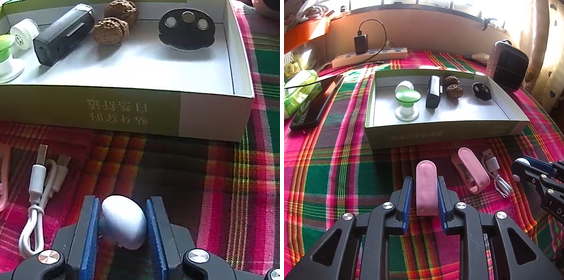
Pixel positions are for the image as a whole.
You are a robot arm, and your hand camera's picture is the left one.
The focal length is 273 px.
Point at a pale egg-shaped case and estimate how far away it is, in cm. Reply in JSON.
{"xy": [125, 223], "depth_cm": 10.8}
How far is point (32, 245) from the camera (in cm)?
12.2
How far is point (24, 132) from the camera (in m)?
0.177
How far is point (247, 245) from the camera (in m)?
0.112
